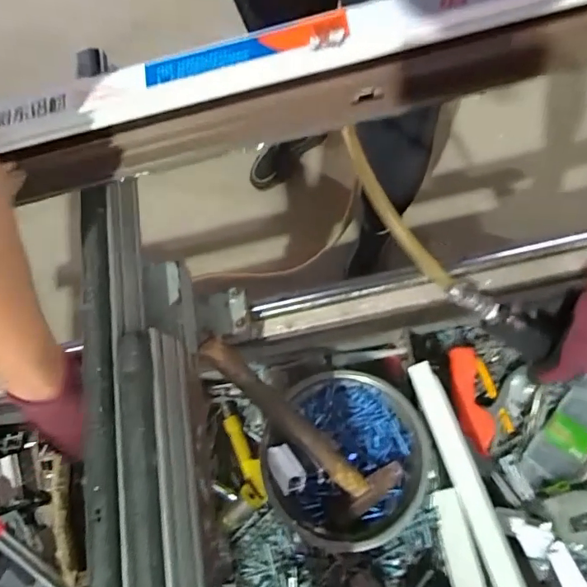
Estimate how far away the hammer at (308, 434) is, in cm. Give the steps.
Opposite edges: (199, 349), (395, 486)
Real size parallel to the image plane ≈ 26.6 cm
Size in pixels = √((395 − 199)² + (486 − 349)²) = 239 px
Focal length ≈ 480 px
Depth = focal length × real size ÷ size in pixels = 480 × 26.6 ÷ 239 = 53.4 cm
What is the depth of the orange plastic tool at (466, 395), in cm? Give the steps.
Opposite edges: (455, 346), (485, 455)
Real size parallel to the image plane ≈ 14.7 cm
Size in pixels = √((485 − 455)² + (455 − 346)²) = 113 px
Depth = focal length × real size ÷ size in pixels = 480 × 14.7 ÷ 113 = 62.4 cm
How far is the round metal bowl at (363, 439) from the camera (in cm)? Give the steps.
Opposite edges: (345, 369), (345, 553)
Real size parallel to the image plane ≈ 23.0 cm
Size in pixels = 553 − 369 = 184 px
Depth = focal length × real size ÷ size in pixels = 480 × 23.0 ÷ 184 = 60.0 cm
